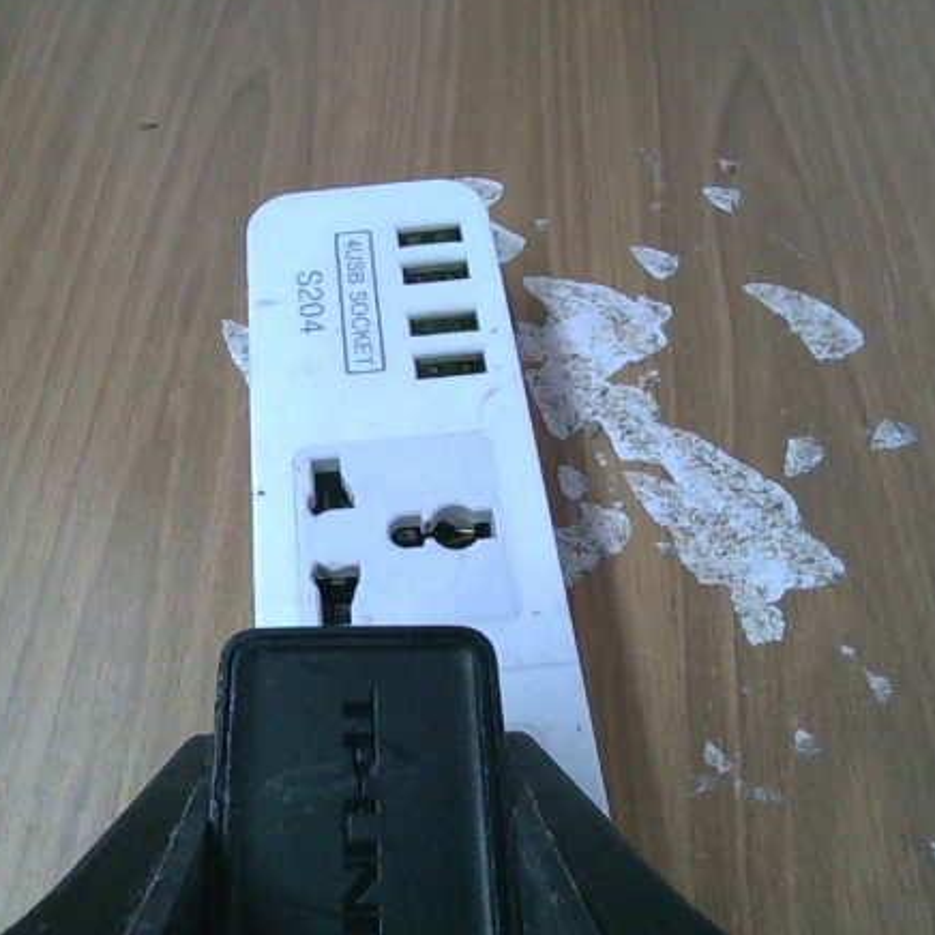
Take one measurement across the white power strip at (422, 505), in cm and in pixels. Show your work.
Real size ≈ 4.8 cm
Edge pixels: (253, 539), (542, 482)
Size in pixels = √((542 − 253)² + (539 − 482)²) = 295 px
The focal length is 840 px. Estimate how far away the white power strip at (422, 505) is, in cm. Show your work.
Depth = focal length × real size / size in pixels = 840 × 4.8 / 295 = 13.7 cm
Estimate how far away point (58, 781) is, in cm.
15.1
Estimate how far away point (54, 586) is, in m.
0.169
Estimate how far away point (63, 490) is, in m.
0.179
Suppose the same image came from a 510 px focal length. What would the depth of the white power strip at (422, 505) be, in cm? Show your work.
Depth = focal length × real size / size in pixels = 510 × 4.8 / 295 = 8.3 cm
